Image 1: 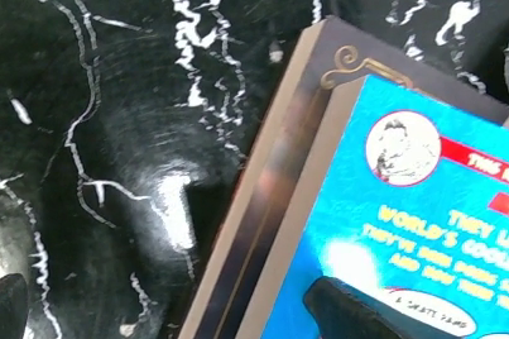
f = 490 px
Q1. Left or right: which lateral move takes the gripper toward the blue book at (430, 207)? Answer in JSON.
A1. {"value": "right"}

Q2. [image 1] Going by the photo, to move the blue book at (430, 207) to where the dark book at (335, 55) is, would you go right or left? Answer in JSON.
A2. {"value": "left"}

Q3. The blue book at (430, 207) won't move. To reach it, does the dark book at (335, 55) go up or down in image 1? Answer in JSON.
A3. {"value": "down"}

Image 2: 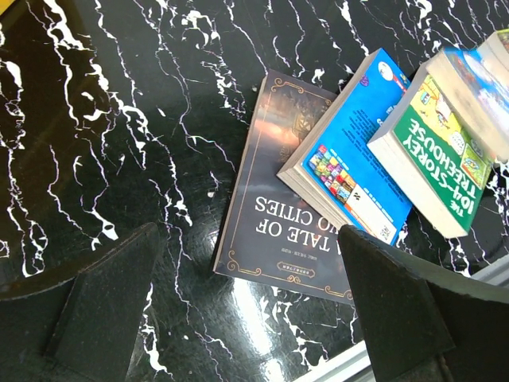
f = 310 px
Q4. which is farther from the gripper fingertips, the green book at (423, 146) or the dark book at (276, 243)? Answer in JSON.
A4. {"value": "green book"}

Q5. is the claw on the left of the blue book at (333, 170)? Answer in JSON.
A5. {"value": true}

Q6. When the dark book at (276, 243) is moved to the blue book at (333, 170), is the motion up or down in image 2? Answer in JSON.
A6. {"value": "up"}

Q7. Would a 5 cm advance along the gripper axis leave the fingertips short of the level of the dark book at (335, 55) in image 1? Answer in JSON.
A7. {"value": true}

